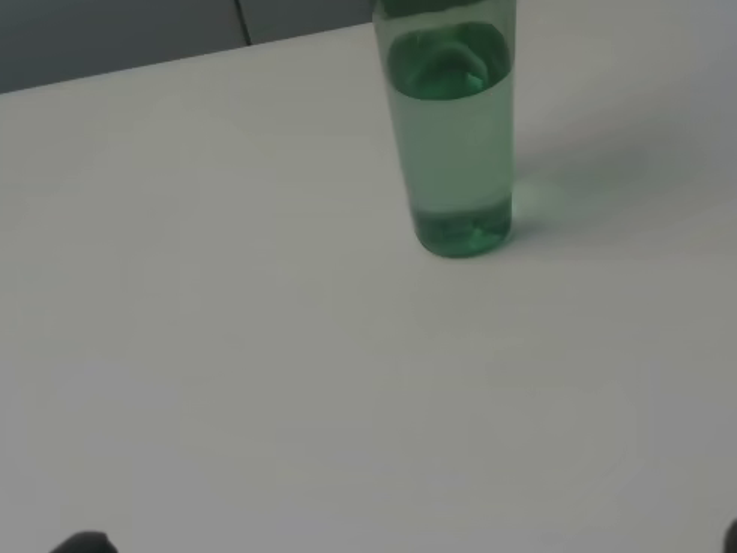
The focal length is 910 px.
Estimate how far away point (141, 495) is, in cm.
41.8
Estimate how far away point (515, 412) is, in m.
0.42
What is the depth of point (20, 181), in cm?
56.1
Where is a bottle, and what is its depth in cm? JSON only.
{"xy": [443, 27], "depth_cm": 36.9}
